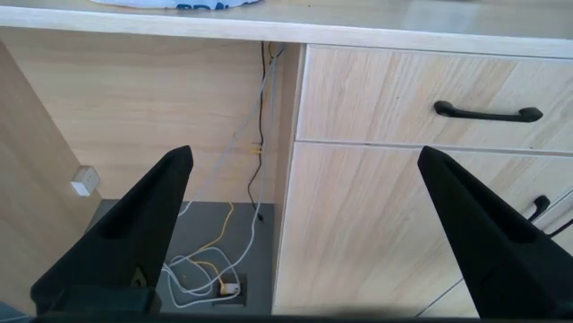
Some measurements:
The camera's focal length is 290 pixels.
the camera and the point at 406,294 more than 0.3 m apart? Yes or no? Yes.
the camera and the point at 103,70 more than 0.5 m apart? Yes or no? Yes.
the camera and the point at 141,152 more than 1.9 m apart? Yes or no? No.
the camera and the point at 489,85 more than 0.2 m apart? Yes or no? Yes.
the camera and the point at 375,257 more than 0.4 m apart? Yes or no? Yes.
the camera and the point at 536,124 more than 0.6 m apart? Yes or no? No.
